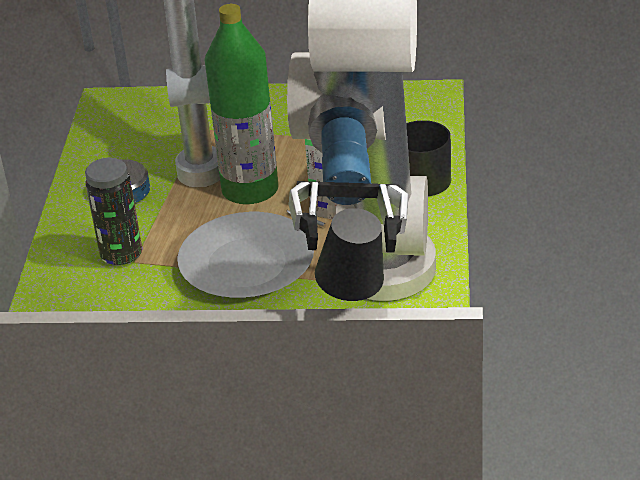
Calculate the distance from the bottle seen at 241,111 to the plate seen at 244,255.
0.21 m
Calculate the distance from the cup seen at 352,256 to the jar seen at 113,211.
0.56 m
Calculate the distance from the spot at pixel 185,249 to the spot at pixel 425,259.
0.35 m
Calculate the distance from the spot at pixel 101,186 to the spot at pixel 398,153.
0.44 m
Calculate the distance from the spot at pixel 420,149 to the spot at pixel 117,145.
0.49 m
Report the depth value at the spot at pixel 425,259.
2.09 m
